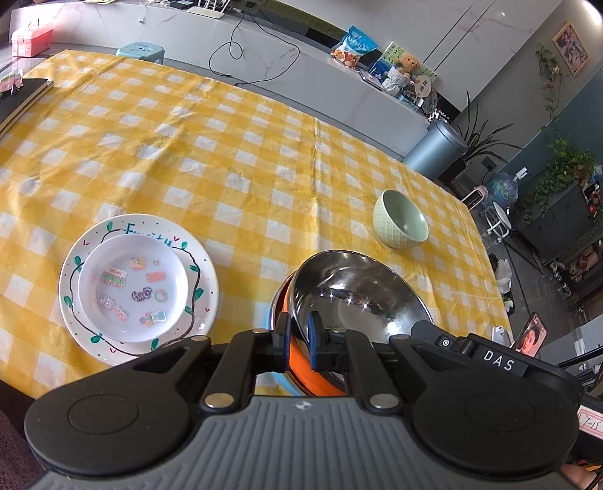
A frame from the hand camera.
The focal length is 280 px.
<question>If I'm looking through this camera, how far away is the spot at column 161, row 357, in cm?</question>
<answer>Its depth is about 7.7 centimetres.</answer>
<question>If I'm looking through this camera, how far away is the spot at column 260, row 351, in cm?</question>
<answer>Its depth is about 9.9 centimetres.</answer>
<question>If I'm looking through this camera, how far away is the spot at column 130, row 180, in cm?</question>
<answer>Its depth is about 27.0 centimetres.</answer>
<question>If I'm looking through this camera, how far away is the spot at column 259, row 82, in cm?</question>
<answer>Its depth is about 132.9 centimetres.</answer>
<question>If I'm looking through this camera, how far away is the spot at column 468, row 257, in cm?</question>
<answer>Its depth is about 55.9 centimetres.</answer>
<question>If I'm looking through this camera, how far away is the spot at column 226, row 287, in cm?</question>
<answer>Its depth is about 26.6 centimetres.</answer>
